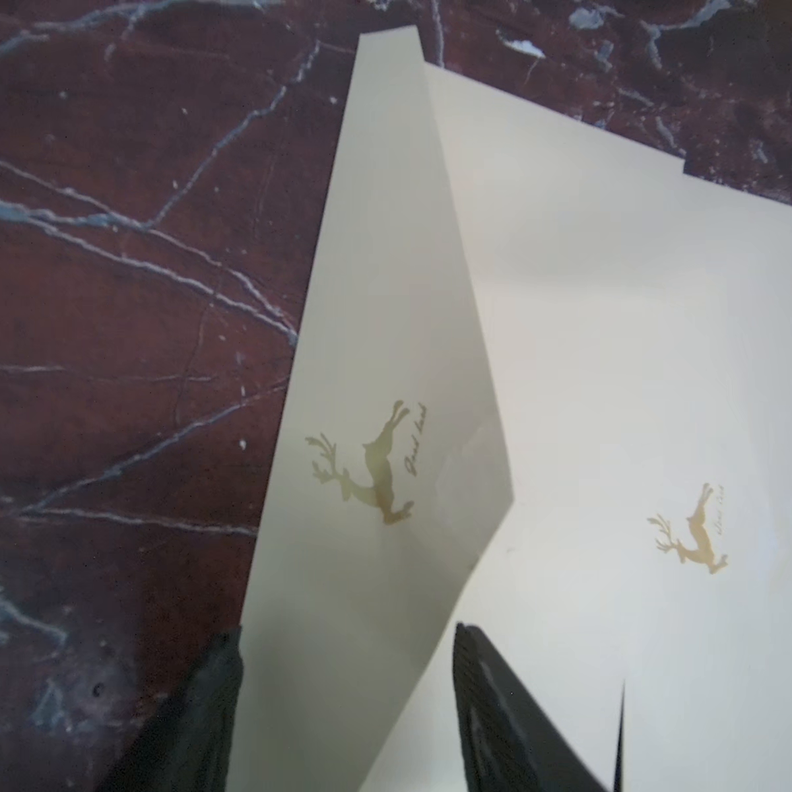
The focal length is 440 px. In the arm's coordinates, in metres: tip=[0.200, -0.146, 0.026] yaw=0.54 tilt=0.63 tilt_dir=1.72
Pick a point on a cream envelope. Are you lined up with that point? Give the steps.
Cream envelope: at (672, 383)
Where the gripper would land if lowered straight down: (329, 620)
Offset right in the picture ≈ 0.111 m
Offset up in the picture ≈ 0.058 m
Picture right, in the arm's axes = (cos(yaw), sin(yaw)) = (cos(0.54), sin(0.54)) = (0.858, 0.514)
Picture up, in the arm's axes = (-sin(yaw), cos(yaw)) = (-0.514, 0.858)
Move = offset right × picture right + offset up × picture up = 0.111 × (0.858, 0.514) + 0.058 × (-0.514, 0.858) = (0.065, 0.107) m
Goal = tip + move = (0.200, -0.146) + (0.065, 0.107) = (0.265, -0.039) m
Length of the move = √(0.065² + 0.107²) = 0.125 m
Lined up (within 0.02 m)? 0.125 ≥ 0.02, so no
